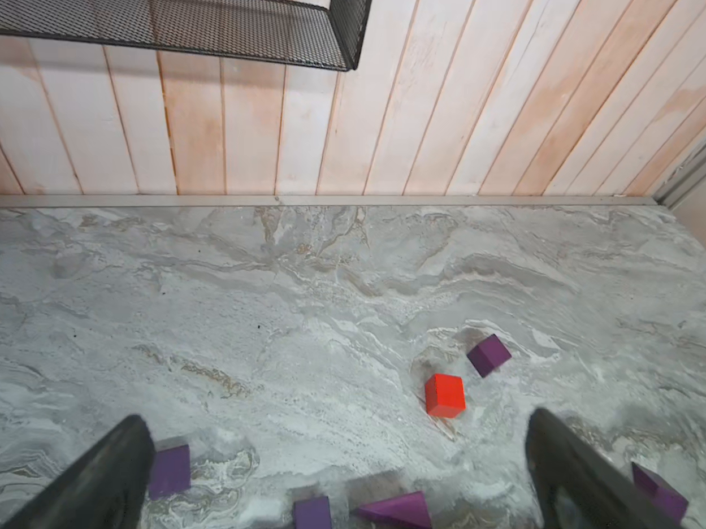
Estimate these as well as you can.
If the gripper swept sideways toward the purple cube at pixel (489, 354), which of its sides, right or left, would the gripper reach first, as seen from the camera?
left
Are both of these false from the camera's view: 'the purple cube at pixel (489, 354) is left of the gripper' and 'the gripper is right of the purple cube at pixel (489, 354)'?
yes
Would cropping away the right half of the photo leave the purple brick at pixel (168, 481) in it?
yes
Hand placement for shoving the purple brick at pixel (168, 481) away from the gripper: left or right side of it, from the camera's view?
right
